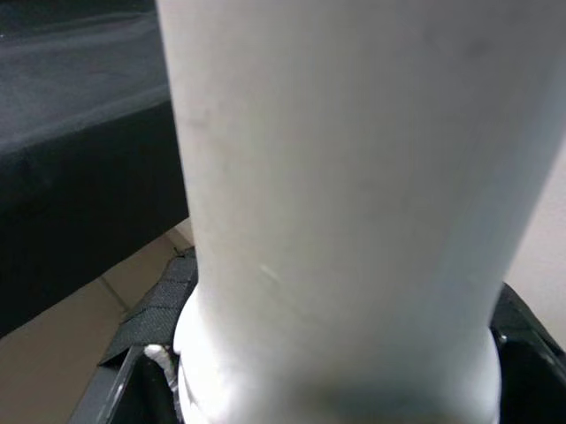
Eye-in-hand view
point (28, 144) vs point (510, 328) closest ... Point (510, 328)
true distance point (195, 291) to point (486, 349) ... 5.6 centimeters
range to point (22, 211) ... 14.3 centimeters
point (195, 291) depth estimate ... 7.2 centimeters
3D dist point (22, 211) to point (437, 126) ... 15.8 centimeters
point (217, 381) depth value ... 5.9 centimeters
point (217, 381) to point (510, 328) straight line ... 5.4 centimeters
